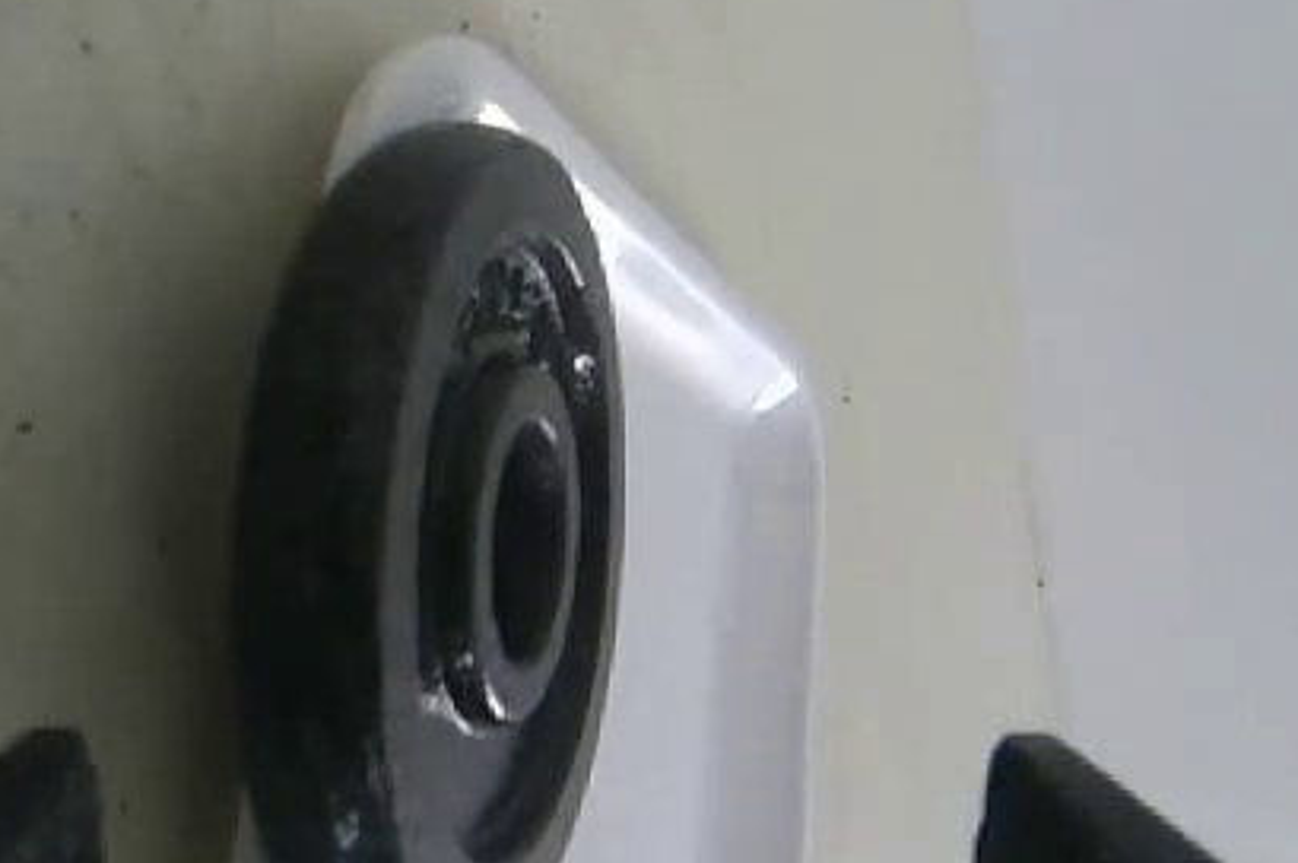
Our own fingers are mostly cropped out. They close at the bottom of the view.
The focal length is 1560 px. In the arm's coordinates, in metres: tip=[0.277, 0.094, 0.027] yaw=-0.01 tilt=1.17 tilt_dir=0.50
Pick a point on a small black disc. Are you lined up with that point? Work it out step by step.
Small black disc: pixel (430, 515)
Spot straight below the gripper: (71, 787)
Offset right in the image ≈ 0.020 m
Offset up in the image ≈ 0.025 m
Image right, in the arm's axes = (cos(yaw), sin(yaw)) = (cos(-0.01), sin(-0.01)) = (1.000, -0.010)
Image up, in the arm's axes = (-sin(yaw), cos(yaw)) = (0.010, 1.000)
Move = offset right * image right + offset up * image up = 0.020 * (1.000, -0.010) + 0.025 * (0.010, 1.000) = (0.020, 0.025) m
New position = tip + move = (0.277, 0.094) + (0.020, 0.025) = (0.297, 0.119) m
Distance to move = sqrt(0.020^2 + 0.025^2) = 0.032 m
Lined up (within 0.02 m)? 0.032 >= 0.02, so no
